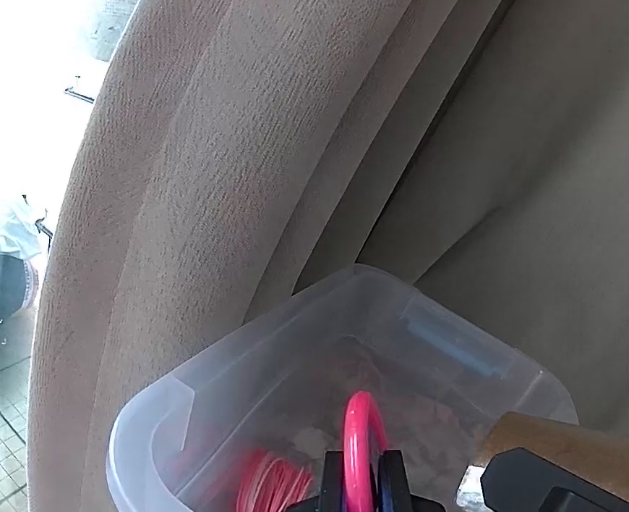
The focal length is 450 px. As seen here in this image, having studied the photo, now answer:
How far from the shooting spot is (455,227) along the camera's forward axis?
1.496ft

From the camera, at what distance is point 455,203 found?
45.1cm

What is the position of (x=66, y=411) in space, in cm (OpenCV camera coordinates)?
(-12.0, 6.7, 17.8)

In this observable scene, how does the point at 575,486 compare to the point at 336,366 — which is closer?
the point at 575,486

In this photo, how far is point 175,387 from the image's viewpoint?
0.14 metres

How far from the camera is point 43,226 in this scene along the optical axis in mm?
1137

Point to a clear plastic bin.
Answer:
(227,373)

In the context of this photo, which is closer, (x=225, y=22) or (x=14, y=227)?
(x=225, y=22)

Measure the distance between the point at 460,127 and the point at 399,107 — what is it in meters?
0.07

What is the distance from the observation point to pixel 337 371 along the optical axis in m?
0.37

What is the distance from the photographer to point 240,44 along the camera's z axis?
0.14 meters

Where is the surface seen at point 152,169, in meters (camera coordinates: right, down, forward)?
(-0.058, -0.033, 0.151)

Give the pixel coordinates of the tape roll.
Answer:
[567, 445]

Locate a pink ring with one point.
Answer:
(359, 431)

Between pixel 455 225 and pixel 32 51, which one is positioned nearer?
pixel 455 225

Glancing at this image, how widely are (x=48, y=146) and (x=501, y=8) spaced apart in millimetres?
1181

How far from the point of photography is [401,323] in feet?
1.14

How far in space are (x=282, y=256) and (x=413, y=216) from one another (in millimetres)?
262

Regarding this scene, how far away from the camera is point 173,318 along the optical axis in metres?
0.17

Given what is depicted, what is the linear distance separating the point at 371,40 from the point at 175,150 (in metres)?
0.09
